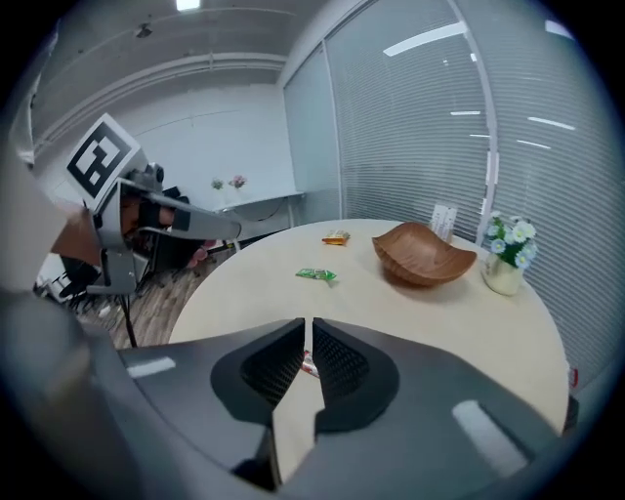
<question>Depth reading at pixel [340, 239]? (in inches) Just the number.</question>
<answer>19.3</answer>
<question>I need to know which is nearer the camera, pixel [258, 205] or pixel [284, 296].</question>
<answer>pixel [284, 296]</answer>
<question>Could you check if pixel [268, 306] is closer to the camera than 6.4 inches?</question>
<answer>No.</answer>
<question>Compute the depth difference, pixel [402, 152] minus pixel [247, 300]. (in inches) Just the number.</question>
<answer>15.5</answer>
